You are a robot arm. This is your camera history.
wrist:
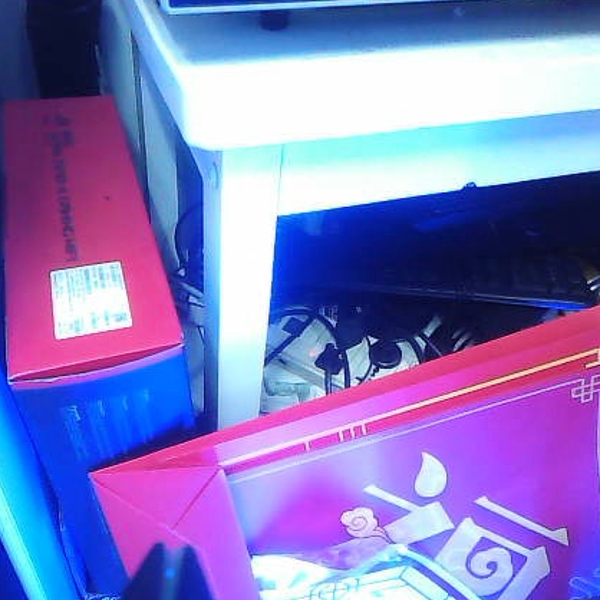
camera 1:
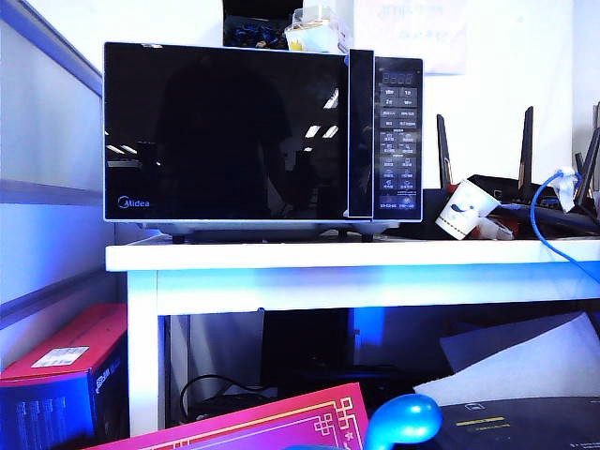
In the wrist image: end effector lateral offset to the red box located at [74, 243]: Left: 11.6 cm
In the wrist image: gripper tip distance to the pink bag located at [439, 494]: 44.8 cm
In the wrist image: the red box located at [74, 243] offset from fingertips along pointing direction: 38.1 cm
